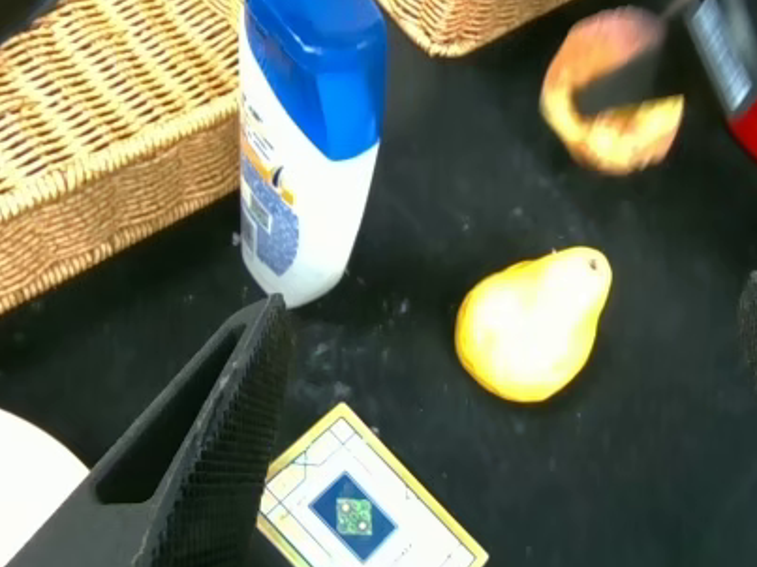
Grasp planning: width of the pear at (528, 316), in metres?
About 0.064 metres.
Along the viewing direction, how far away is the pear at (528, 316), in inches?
It's 11.1 inches away.
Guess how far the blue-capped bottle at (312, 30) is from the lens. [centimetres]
Maybe 15.9 centimetres.
